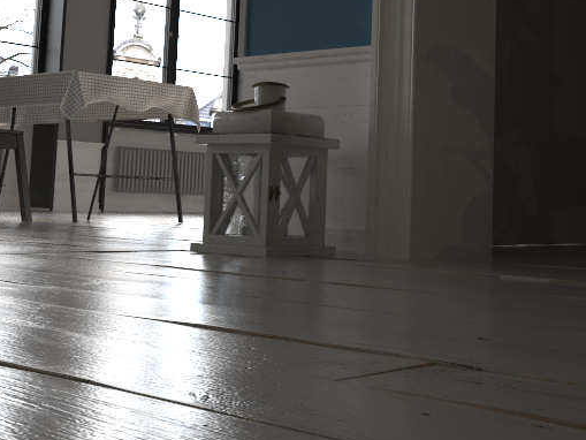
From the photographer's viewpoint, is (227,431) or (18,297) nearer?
(227,431)

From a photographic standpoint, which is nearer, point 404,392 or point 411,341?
point 404,392

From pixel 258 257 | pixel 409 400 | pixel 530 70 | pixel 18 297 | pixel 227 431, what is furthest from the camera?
pixel 530 70

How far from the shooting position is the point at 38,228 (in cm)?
439

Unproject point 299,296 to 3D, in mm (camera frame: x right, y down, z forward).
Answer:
(12, 119, 1647)

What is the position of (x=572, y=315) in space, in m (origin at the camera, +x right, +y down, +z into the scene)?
(0.41, 0.14, 1.48)

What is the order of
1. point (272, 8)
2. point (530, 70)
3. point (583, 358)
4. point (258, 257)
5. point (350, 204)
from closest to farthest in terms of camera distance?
point (583, 358)
point (258, 257)
point (350, 204)
point (272, 8)
point (530, 70)

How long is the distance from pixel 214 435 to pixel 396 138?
2.16m

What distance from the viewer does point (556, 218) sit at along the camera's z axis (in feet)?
14.0

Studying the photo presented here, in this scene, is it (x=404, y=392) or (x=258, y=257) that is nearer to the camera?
(x=404, y=392)

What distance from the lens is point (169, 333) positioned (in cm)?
117

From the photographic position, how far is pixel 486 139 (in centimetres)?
303

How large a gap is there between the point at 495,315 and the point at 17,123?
6110 millimetres

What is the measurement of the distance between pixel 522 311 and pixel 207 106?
50.7 metres

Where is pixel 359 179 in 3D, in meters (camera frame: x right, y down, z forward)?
(0.19, -0.12, 2.91)

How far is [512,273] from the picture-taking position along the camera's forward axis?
7.48ft

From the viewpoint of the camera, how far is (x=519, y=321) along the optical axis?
1.36 m

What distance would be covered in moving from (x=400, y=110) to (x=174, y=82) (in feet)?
24.3

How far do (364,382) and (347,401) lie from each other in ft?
0.28

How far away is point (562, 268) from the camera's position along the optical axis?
8.48 ft

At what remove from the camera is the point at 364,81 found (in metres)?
2.90

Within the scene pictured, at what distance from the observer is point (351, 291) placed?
1766 millimetres

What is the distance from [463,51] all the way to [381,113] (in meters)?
0.34
